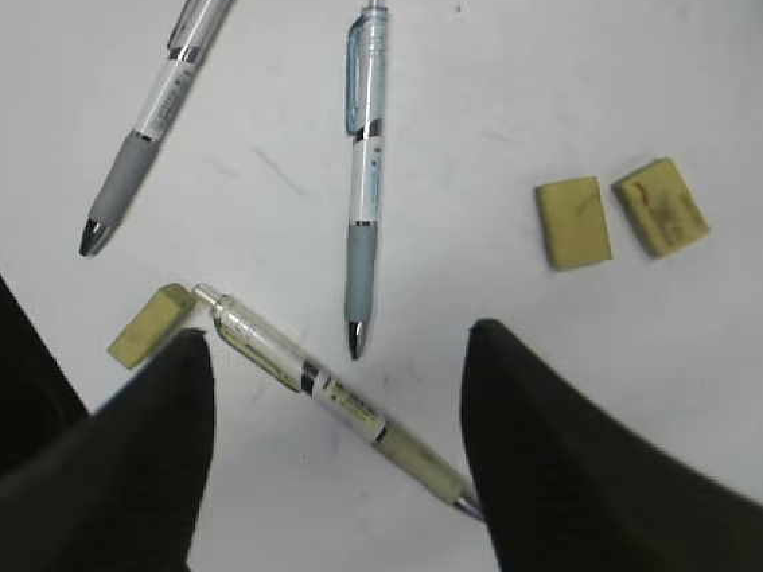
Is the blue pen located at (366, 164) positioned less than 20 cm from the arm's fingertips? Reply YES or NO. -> YES.
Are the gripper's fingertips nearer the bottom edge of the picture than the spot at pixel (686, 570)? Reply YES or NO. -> NO.
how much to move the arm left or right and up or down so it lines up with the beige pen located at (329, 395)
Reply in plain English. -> Depth aside, aligning with the beige pen located at (329, 395) needs a move of 0.2 cm to the left and 9.2 cm down.
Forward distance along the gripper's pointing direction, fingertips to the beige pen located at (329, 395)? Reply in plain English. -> Measured along the approach axis, the fingertips are short of the beige pen located at (329, 395) by 11.1 cm.
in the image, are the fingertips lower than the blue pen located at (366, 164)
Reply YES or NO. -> YES.
